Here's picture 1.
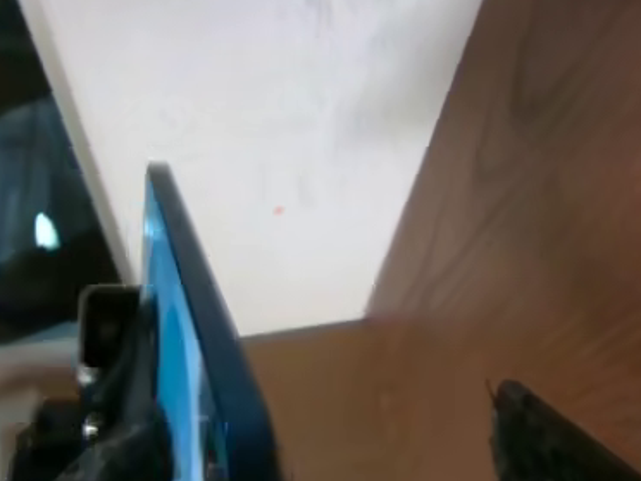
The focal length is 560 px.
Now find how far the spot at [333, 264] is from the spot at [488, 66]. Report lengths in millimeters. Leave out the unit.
396
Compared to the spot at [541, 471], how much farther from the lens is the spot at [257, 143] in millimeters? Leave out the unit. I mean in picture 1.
494
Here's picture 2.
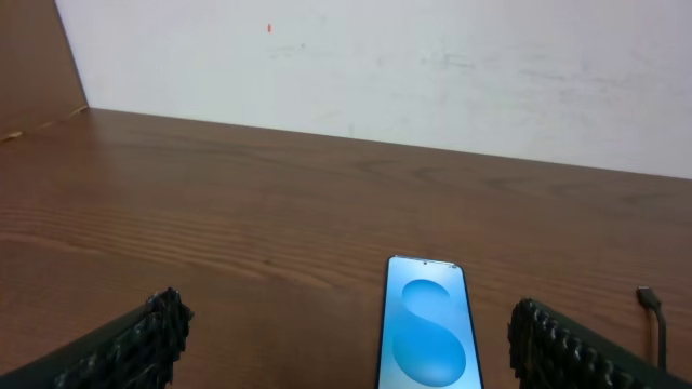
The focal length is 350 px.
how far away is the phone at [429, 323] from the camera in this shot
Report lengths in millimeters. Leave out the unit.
287
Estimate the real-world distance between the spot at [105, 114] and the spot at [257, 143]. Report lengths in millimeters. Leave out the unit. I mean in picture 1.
147
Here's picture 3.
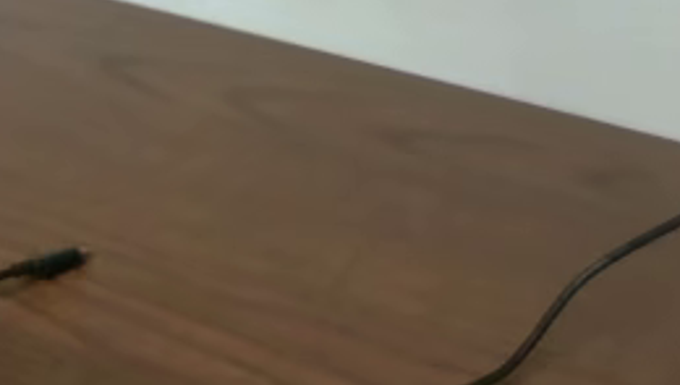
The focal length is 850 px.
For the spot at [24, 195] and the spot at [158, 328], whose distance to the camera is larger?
spot at [24, 195]
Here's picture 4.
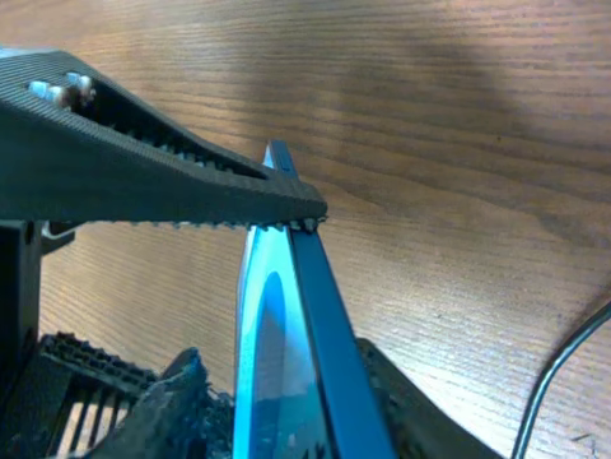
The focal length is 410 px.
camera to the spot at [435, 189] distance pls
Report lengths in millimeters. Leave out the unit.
242
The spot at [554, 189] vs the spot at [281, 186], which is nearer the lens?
spot at [281, 186]
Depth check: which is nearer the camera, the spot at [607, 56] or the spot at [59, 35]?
spot at [607, 56]
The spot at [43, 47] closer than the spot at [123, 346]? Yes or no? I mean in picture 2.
no
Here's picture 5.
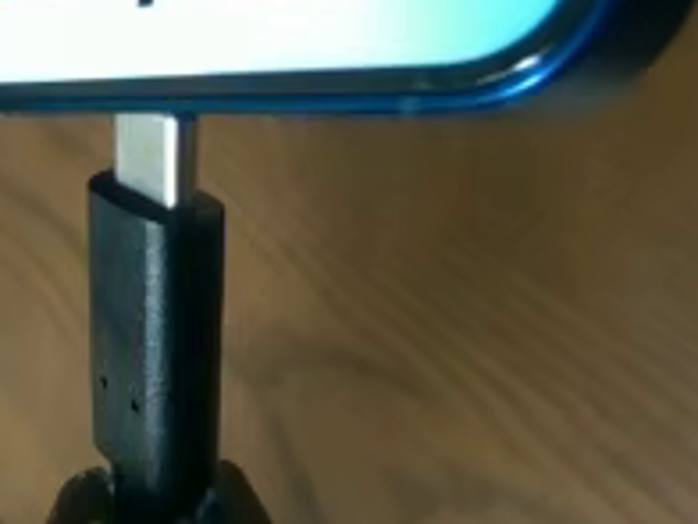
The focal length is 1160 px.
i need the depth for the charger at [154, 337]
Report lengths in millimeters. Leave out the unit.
86
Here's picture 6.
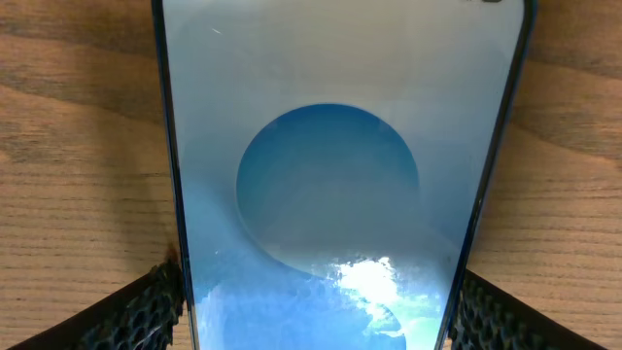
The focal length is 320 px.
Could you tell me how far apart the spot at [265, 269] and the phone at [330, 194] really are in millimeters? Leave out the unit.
28
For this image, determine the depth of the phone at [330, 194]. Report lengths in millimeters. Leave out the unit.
77
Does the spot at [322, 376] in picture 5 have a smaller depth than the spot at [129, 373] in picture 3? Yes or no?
no
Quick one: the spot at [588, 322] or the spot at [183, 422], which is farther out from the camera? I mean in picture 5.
spot at [588, 322]
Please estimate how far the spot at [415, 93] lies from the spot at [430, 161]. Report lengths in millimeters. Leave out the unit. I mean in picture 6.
16
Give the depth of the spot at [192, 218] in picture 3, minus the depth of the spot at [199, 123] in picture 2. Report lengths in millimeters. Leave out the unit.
-189
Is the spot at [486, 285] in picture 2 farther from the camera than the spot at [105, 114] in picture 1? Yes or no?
no
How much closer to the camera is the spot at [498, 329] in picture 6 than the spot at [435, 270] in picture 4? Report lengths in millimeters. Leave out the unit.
161
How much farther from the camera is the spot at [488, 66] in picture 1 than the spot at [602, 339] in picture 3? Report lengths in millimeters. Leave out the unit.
87
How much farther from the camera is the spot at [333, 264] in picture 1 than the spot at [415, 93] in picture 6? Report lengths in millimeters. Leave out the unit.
737
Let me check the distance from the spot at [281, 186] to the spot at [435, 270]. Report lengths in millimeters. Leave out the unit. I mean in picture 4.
161
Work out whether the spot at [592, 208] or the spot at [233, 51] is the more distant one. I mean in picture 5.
spot at [592, 208]
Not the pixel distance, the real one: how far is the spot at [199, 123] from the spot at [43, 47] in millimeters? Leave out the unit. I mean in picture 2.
261
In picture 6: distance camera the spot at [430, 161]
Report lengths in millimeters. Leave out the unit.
74
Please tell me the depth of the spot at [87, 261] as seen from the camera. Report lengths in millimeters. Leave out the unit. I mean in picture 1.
798
